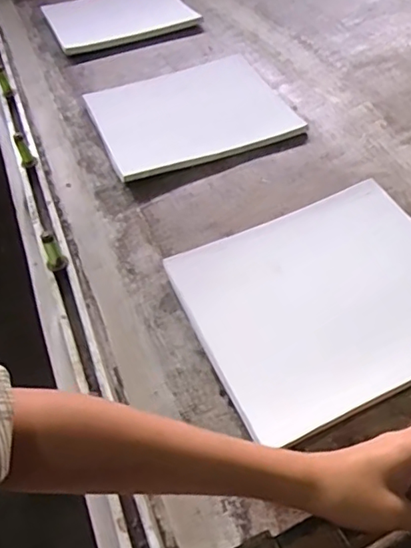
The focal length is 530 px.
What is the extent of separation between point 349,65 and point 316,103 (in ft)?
0.44

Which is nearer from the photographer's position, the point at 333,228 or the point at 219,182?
the point at 333,228

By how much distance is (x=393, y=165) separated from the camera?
0.68 meters

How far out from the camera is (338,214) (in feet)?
2.00

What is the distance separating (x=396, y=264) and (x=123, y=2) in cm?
86.1

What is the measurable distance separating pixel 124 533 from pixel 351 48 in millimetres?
832

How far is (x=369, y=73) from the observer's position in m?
0.83

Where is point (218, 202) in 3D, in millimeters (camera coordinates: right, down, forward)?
(16, -91, 666)

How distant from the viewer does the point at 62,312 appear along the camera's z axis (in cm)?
53.8

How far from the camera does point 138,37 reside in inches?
37.87

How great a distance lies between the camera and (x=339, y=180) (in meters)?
0.67

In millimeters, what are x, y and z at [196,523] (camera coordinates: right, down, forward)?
(-6, 191, 433)

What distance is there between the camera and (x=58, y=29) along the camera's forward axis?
107.0cm

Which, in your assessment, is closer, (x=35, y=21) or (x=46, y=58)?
(x=46, y=58)

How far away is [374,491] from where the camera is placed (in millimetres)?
352

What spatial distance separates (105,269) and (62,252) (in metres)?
0.05

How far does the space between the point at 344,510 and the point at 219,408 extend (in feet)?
0.52

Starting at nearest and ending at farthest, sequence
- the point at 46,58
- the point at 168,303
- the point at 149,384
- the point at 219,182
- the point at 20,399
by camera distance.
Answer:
the point at 20,399 → the point at 149,384 → the point at 168,303 → the point at 219,182 → the point at 46,58

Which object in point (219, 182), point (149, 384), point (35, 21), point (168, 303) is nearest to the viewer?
point (149, 384)

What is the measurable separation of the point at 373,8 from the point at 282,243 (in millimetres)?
675

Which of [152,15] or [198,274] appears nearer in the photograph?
[198,274]

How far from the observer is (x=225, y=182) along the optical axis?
0.69 m

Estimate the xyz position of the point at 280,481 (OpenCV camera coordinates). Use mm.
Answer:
(49, 134, 359)
